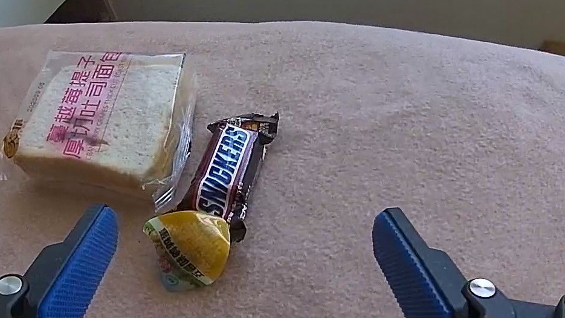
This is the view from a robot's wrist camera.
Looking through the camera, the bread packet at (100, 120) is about 20 cm away.
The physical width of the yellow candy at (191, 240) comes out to 4 cm.
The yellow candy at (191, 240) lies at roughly 16 cm from the camera.
